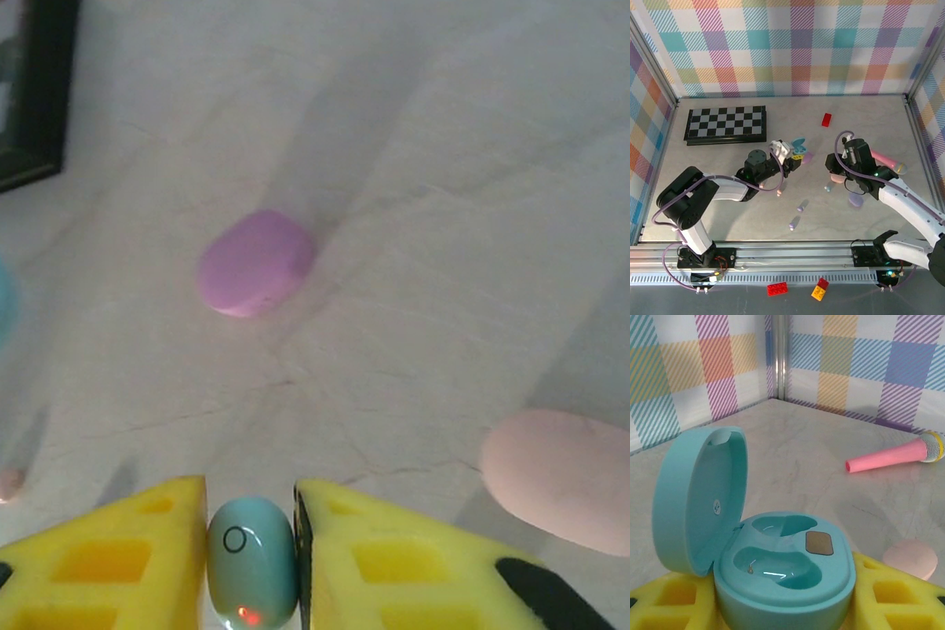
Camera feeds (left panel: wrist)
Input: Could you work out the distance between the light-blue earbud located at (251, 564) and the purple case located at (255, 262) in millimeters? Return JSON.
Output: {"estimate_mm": 187}
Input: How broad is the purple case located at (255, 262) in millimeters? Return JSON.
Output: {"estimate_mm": 60}
